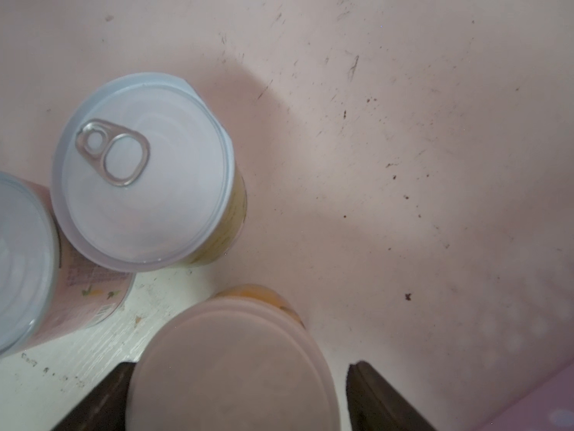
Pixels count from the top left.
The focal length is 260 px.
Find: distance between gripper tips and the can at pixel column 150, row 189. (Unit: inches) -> 3.1 in
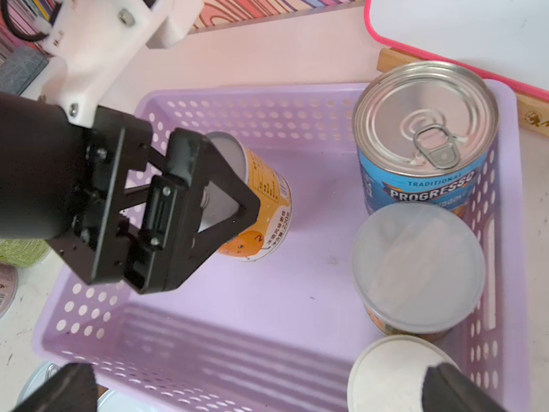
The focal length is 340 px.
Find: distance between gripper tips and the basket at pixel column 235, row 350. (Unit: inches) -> 9.0 in
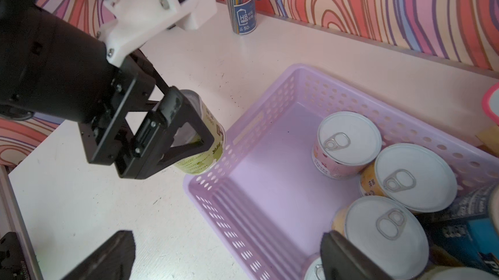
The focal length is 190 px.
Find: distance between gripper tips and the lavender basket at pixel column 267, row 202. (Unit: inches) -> 9.0 in
